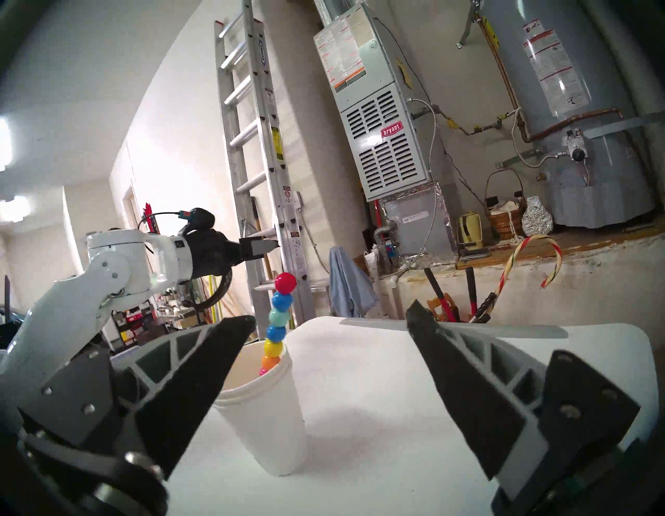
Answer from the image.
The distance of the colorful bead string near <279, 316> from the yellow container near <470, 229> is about 54.5 inches.
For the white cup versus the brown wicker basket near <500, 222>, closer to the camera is the white cup.
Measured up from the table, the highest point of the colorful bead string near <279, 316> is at 7.7 inches.
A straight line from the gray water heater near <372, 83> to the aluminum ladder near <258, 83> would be 25.1 inches long.
